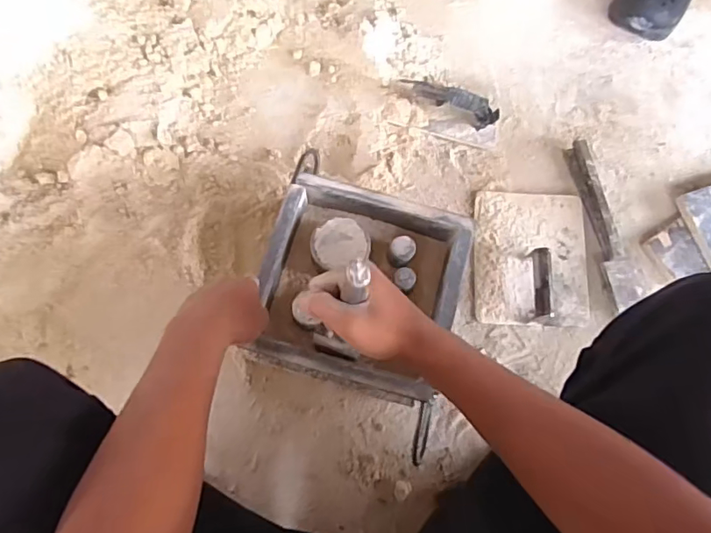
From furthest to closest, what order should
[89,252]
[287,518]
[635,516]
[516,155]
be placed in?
[516,155], [89,252], [287,518], [635,516]

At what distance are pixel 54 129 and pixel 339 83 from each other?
0.434 m

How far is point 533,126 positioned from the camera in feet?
2.790

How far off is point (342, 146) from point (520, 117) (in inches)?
11.73

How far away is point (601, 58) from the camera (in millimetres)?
861

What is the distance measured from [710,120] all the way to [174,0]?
0.894 metres

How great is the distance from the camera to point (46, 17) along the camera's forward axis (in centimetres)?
74.2

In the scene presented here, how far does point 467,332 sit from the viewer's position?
0.760 m

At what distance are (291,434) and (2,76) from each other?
635mm

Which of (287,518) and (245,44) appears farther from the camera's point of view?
(245,44)

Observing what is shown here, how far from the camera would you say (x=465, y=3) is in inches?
35.02

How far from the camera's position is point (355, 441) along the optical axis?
700 mm

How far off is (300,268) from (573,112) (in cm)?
52.7

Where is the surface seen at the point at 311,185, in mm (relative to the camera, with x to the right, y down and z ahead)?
(-56, -104, 674)

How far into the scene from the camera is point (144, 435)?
33.6cm

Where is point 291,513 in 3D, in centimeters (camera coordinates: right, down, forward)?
(-8.2, 31.6, 67.1)

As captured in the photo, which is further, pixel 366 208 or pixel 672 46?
pixel 672 46

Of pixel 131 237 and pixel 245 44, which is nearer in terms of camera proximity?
pixel 131 237

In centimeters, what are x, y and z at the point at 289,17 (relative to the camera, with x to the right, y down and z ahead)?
(-10.8, -40.9, 85.9)

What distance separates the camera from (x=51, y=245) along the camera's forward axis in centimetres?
74.3

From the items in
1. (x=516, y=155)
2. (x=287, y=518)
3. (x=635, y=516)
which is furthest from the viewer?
(x=516, y=155)

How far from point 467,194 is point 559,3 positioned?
38.2 cm

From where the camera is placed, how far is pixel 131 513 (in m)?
0.294
